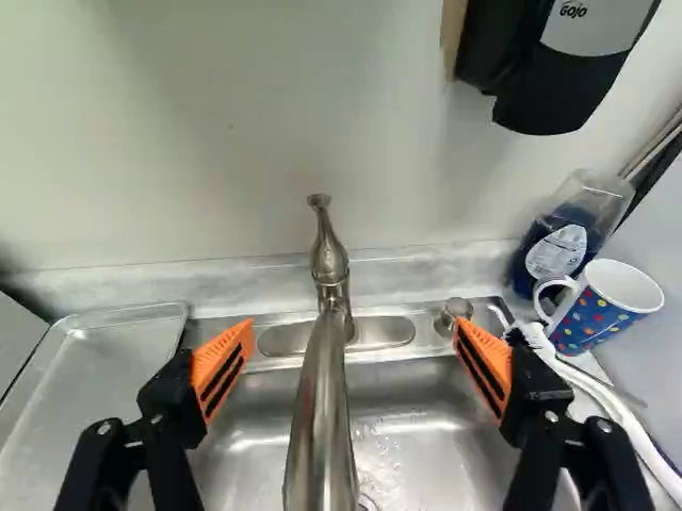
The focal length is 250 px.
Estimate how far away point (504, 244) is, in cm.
44.4
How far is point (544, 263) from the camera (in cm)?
38.5
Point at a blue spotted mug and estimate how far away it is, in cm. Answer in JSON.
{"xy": [612, 295], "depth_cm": 31.2}
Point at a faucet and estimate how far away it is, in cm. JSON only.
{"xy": [321, 474], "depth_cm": 15.6}
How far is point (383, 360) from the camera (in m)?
0.403
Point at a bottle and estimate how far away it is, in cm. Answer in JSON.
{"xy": [583, 212], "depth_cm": 32.3}
